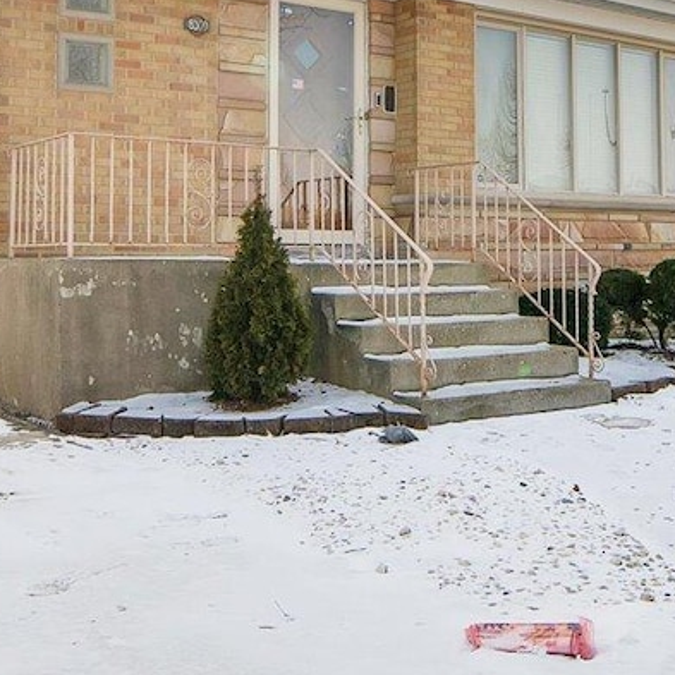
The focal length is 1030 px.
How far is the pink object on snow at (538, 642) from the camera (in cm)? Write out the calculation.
Opposite edges: (466, 640), (594, 640)
True size ≈ 36.5 cm
Size in the image = 594 - 466 = 128 px
Depth = focal length · true size / size in the image = 1030 · 36.5 / 128 = 293.7 cm
